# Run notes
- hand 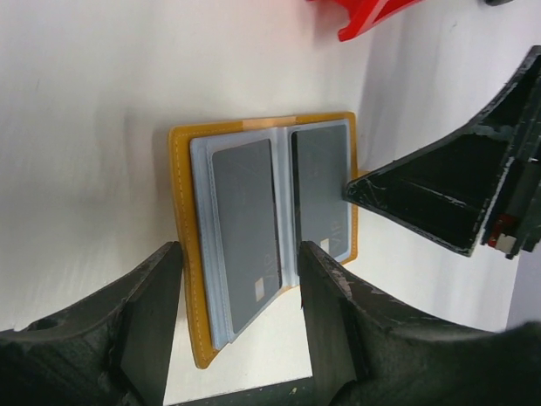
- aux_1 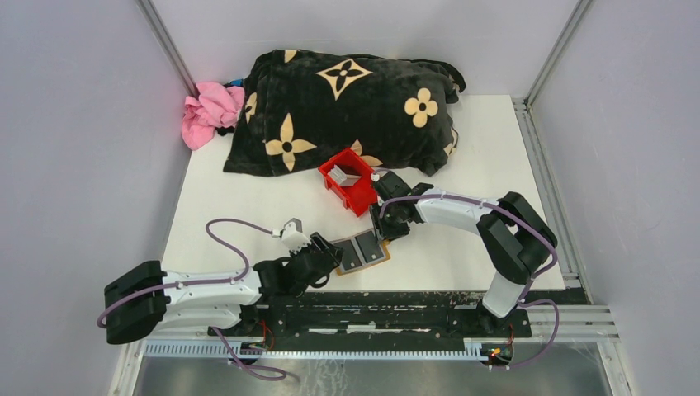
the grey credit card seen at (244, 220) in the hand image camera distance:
7.0 inches
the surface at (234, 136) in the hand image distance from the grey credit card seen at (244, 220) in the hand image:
1.5 inches
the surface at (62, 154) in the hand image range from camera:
5.4 inches
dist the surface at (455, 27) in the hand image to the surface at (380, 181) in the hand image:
9.0 inches
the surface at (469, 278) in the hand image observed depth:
18.4 inches
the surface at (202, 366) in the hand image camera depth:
6.4 inches
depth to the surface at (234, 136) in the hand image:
6.7 inches
